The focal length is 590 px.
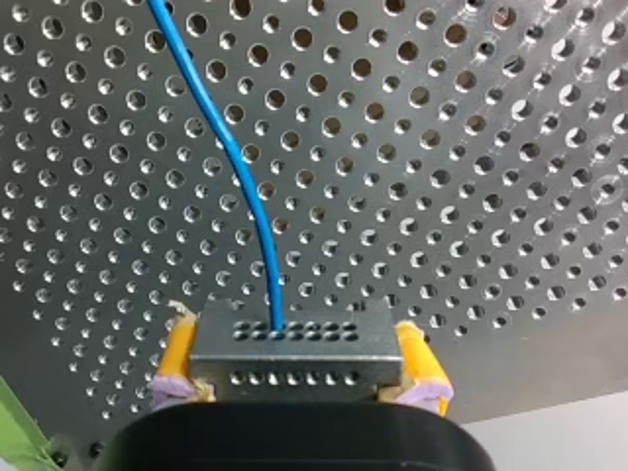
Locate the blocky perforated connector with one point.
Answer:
[293,344]

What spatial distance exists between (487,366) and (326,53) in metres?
0.191

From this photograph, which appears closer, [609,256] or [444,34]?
[444,34]

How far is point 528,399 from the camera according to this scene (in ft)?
1.123

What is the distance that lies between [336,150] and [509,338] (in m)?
0.142

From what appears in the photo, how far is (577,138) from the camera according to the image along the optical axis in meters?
0.273

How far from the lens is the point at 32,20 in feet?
0.829

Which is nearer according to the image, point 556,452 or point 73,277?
point 73,277

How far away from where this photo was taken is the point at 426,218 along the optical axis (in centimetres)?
29.0

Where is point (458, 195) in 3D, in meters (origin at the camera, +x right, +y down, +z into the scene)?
(0.068, -0.019, 0.284)

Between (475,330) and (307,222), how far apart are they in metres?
0.110

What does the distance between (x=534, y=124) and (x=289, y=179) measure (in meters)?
0.112

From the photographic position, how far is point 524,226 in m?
0.290

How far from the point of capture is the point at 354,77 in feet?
0.852

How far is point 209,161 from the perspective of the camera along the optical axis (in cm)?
28.5

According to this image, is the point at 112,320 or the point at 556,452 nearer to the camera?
the point at 112,320

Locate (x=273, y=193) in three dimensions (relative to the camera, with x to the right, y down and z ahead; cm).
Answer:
(-2.0, -2.1, 28.8)

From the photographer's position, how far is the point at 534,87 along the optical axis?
0.851 ft
